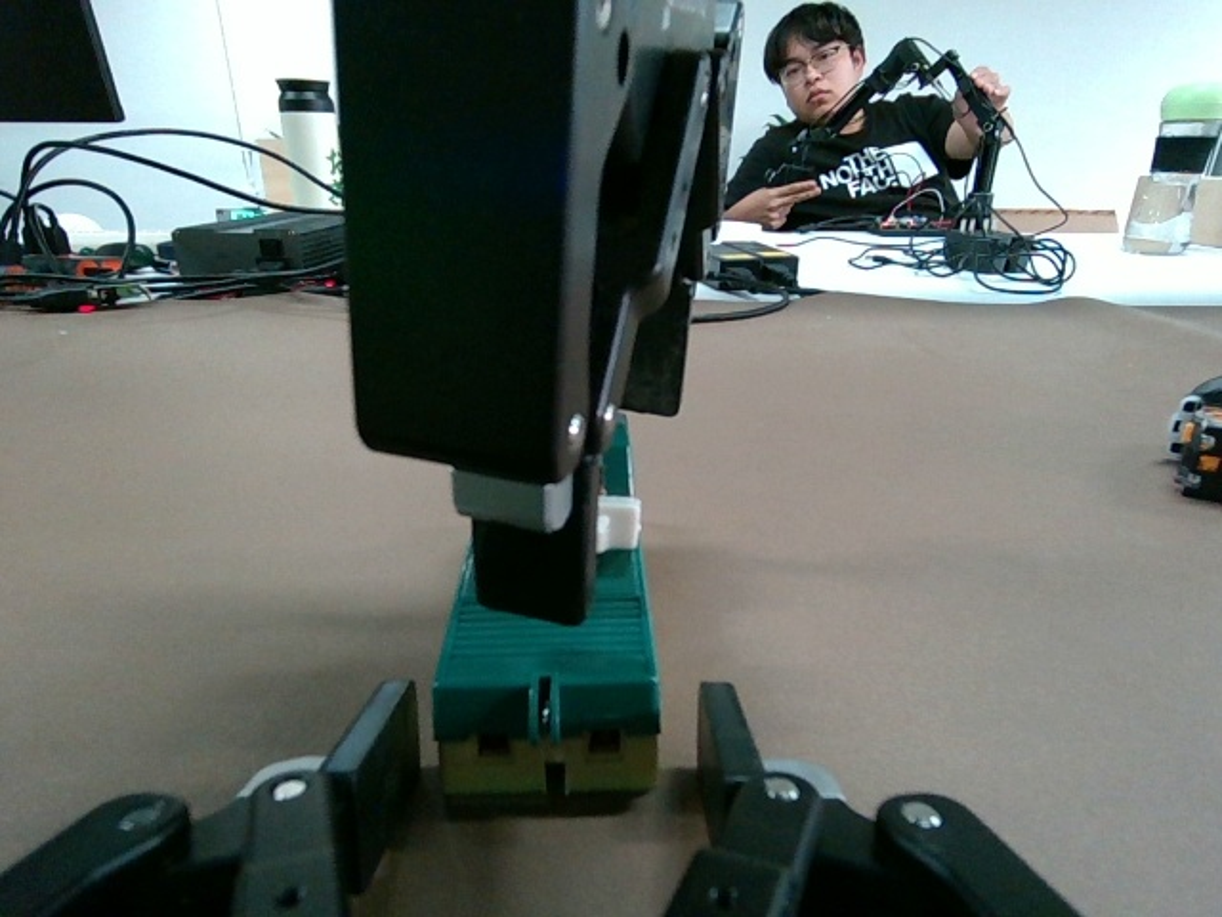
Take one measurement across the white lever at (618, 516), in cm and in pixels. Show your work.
Real size ≈ 1.2 cm
Endpoints: (618, 497), (618, 549)
Size in the image = 549 − 497 = 52 px
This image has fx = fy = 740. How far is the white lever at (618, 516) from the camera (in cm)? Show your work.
Distance = focal length × real size / size in the image = 740 × 1.2 / 52 = 17.1 cm
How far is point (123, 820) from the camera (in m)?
0.102
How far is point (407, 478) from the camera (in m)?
0.300
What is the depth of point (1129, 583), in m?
0.226
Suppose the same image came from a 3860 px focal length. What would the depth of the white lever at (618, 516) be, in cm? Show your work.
Distance = focal length × real size / size in the image = 3860 × 1.2 / 52 = 89.1 cm
